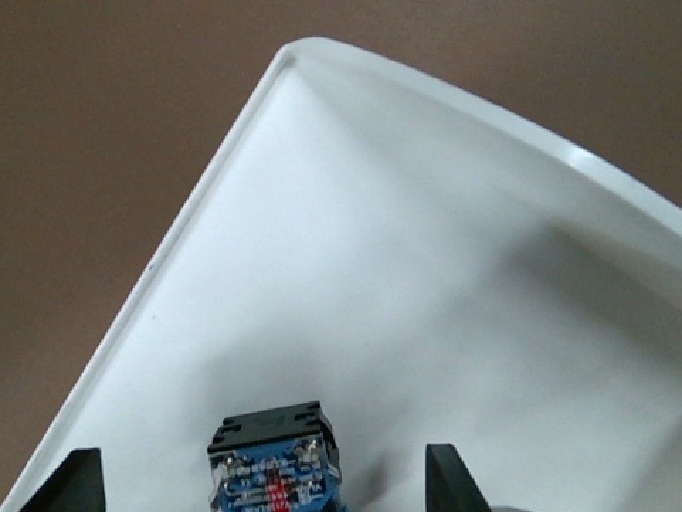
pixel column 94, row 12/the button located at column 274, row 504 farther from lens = Pixel column 94, row 12.
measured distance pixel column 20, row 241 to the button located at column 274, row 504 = 0.311 metres.
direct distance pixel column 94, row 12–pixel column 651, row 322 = 0.370 metres.
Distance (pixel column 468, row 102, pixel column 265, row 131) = 0.069 metres.
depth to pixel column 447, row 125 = 0.139 metres.
